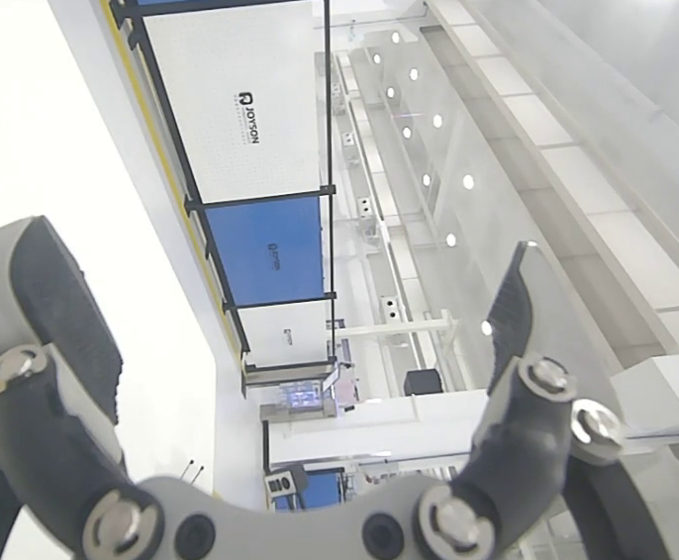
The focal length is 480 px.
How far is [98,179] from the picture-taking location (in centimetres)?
47.0

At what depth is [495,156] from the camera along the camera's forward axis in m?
4.587

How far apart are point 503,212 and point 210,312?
3.029 m

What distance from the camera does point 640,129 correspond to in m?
3.424

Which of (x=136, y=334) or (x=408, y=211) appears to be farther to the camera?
(x=408, y=211)

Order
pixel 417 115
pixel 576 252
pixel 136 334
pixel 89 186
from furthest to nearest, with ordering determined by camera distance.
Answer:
pixel 417 115, pixel 576 252, pixel 136 334, pixel 89 186

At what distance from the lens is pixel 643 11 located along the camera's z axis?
3209 millimetres

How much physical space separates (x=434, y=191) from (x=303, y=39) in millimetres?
4501

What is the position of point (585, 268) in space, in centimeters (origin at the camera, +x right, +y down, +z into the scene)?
(188.2, -10.9, 376.3)

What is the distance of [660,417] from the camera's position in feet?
9.390

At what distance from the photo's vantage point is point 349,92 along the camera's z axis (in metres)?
6.346

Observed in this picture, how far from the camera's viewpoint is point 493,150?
15.137ft

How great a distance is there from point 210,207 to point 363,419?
100.56 inches

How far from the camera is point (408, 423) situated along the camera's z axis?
420.5 centimetres

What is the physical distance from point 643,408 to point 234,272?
256.3 centimetres

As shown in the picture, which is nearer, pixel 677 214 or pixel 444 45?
pixel 677 214

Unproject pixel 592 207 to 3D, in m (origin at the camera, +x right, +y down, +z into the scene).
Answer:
(1.847, -0.550, 3.527)

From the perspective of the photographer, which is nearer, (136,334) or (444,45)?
(136,334)

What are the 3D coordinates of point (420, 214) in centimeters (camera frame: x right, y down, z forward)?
(107.7, -89.6, 623.8)

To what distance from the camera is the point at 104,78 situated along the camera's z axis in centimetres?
164.5

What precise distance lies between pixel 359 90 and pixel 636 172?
12.814 feet

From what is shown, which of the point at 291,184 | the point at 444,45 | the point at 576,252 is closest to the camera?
the point at 291,184

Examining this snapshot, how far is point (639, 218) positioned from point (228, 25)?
3.186m
